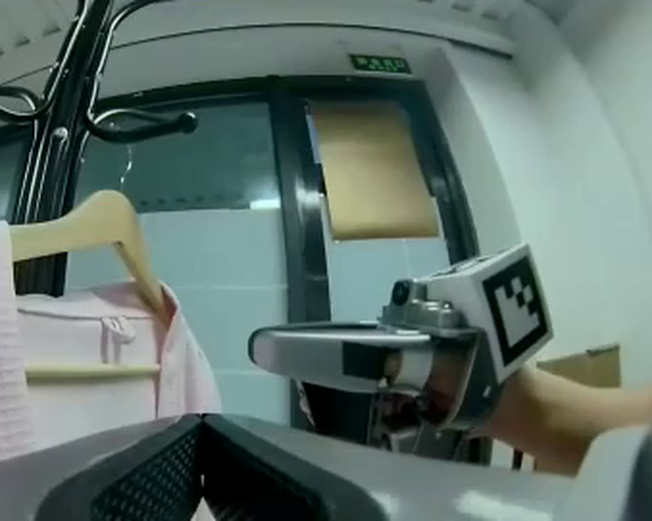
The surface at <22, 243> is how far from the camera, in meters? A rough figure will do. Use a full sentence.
The range from the camera to the surface at <22, 243> is 0.09 meters.
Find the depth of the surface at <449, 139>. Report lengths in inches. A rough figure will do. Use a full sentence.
The surface at <449, 139> lies at roughly 67 inches from the camera.
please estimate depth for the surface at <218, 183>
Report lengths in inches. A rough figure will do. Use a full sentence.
Along the camera's viewing axis, the surface at <218, 183> is 56 inches out.
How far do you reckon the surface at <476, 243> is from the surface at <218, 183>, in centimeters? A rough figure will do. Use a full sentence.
The actual distance between the surface at <476, 243> and the surface at <218, 183> is close to 136 centimeters.
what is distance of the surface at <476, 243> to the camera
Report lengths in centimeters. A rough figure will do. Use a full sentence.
The surface at <476, 243> has a depth from the camera of 156 centimeters.
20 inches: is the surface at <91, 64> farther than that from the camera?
No.
